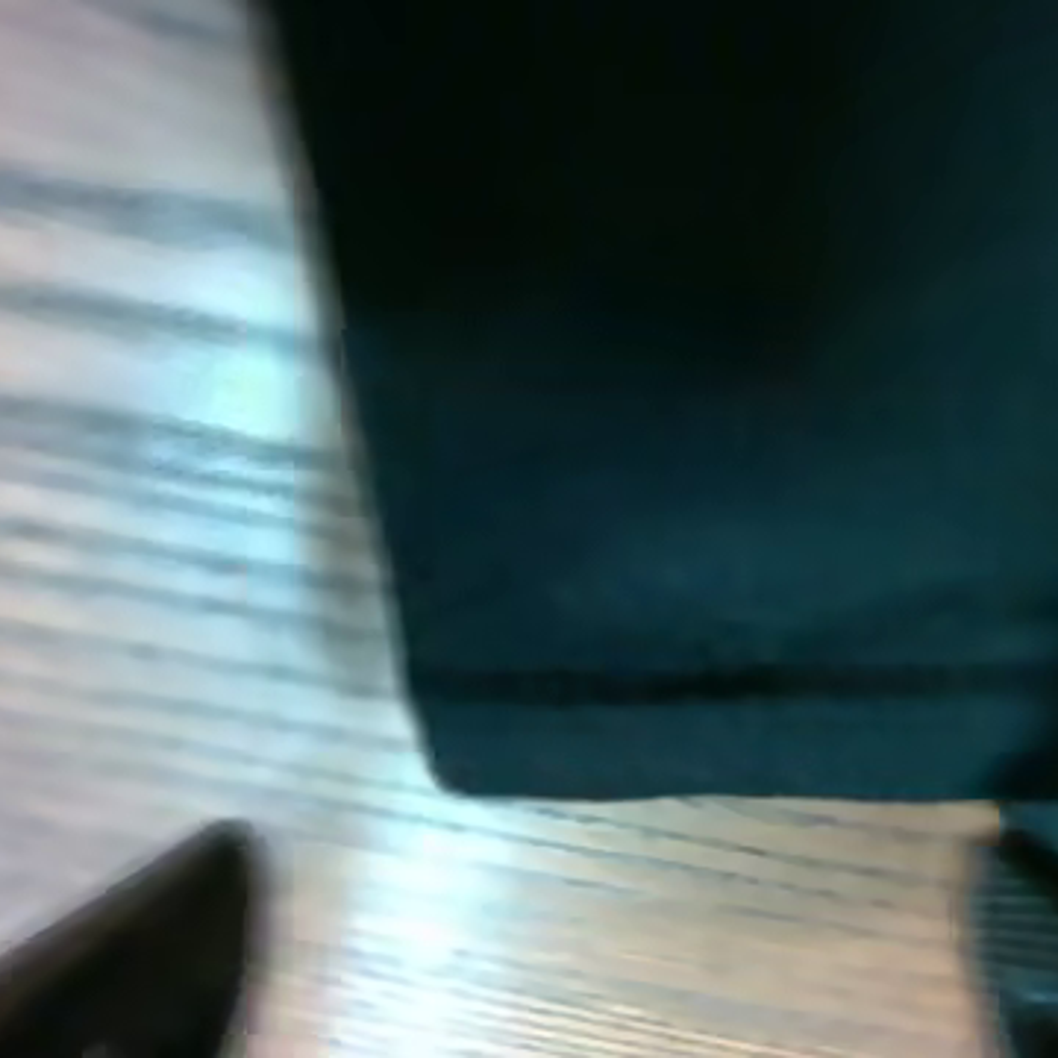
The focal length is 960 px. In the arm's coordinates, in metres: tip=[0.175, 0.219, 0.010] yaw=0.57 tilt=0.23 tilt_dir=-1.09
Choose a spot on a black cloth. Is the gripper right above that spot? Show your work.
Black cloth: pixel (953, 342)
Spot straight below the gripper: (616, 754)
Offset right in the image ≈ 0.026 m
Offset up in the image ≈ 0.051 m
Image right, in the arm's axes = (cos(yaw), sin(yaw)) = (cos(0.57), sin(0.57)) = (0.842, 0.540)
Image up, in the arm's axes = (-sin(yaw), cos(yaw)) = (-0.540, 0.842)
Move = offset right × image right + offset up × image up = 0.026 × (0.842, 0.540) + 0.051 × (-0.540, 0.842) = (-0.006, 0.057) m
New position = tip + move = (0.175, 0.219) + (-0.006, 0.057) = (0.169, 0.276) m
Length of the move = √((-0.006)² + 0.057²) = 0.057 m
Lined up (within 0.02 m)? 0.057 ≥ 0.02, so no
